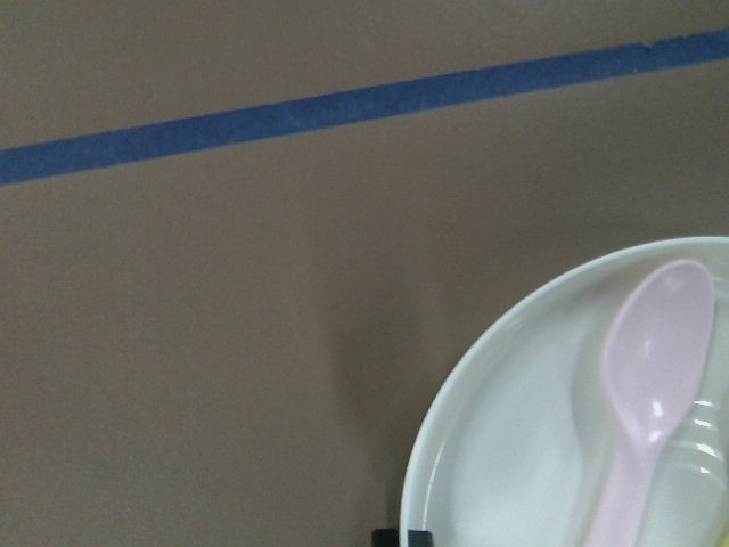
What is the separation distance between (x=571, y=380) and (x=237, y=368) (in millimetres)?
101

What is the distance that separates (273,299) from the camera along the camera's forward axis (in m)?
0.16

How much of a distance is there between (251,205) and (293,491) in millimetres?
87

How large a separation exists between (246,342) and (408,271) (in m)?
0.05

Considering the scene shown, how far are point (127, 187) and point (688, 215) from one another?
0.17 meters

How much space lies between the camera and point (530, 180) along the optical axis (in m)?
0.17

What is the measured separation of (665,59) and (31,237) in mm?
201

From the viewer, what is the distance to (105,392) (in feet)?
0.50

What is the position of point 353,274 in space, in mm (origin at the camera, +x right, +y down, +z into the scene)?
(-3, -1, 160)

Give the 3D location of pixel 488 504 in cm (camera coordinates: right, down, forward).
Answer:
(3.8, 6.9, 16.2)

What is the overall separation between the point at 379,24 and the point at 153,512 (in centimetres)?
16.0

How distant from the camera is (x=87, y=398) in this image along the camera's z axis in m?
0.15

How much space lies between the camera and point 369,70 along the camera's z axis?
160mm

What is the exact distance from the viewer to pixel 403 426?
16.2 centimetres

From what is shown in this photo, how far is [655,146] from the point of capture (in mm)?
168

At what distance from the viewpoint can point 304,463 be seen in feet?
0.52

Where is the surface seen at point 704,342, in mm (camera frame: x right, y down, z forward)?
(104, 20, 161)

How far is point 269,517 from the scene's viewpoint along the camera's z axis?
159 mm
